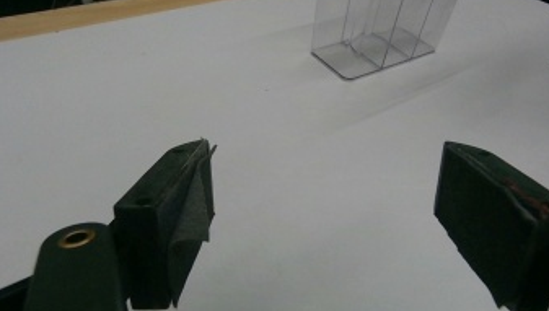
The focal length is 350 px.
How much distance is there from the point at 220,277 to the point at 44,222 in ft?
0.337

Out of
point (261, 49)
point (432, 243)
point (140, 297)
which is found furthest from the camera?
point (261, 49)

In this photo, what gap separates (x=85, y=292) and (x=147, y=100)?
9.46 inches

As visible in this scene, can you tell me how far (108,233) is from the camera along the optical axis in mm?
70

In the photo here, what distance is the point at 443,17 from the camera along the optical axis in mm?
324

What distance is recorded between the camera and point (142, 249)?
2.82 inches

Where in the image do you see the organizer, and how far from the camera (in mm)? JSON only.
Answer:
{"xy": [388, 13], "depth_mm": 280}

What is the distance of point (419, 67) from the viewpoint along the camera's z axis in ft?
1.109

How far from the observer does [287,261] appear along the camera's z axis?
0.622 feet

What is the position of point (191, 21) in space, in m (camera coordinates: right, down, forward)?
(-0.087, -0.141, 0.372)

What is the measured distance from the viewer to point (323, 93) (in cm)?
29.8

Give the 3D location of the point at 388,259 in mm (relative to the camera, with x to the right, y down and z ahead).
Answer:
(63, 58, 193)

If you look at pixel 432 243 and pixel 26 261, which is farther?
pixel 432 243

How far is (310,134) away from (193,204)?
18.2 centimetres

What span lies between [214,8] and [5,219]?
294 mm

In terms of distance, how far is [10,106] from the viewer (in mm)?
261

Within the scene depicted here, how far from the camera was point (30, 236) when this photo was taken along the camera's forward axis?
19.1 centimetres

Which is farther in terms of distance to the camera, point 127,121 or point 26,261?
point 127,121
